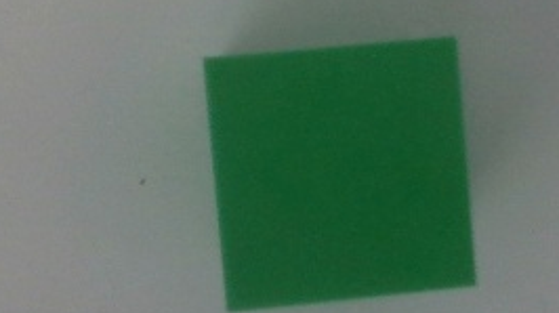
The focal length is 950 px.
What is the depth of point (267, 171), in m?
0.176
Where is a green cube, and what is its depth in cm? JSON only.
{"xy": [337, 116], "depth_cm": 17.7}
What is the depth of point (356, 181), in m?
0.178
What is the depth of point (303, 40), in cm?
22.8
